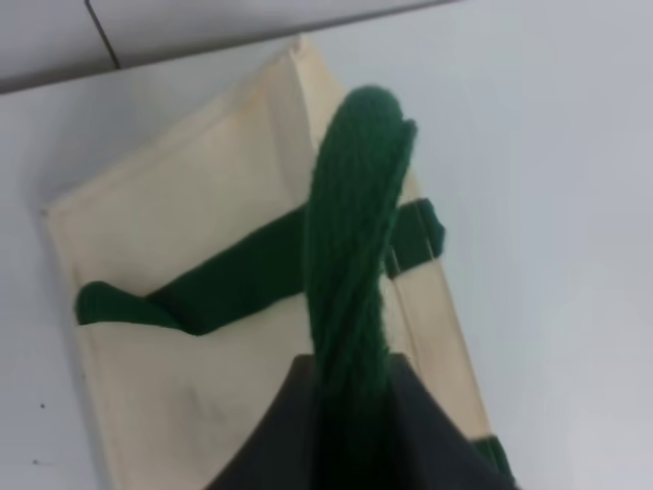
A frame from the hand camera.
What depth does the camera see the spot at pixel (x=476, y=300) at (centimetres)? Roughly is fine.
43 centimetres
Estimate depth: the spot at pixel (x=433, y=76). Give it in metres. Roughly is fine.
0.44 metres
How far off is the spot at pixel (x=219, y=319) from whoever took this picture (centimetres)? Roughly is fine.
41 centimetres
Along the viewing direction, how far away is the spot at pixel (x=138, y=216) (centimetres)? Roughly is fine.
43 centimetres
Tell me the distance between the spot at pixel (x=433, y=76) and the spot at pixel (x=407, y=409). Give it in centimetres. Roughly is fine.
38 centimetres
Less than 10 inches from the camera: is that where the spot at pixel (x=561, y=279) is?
no
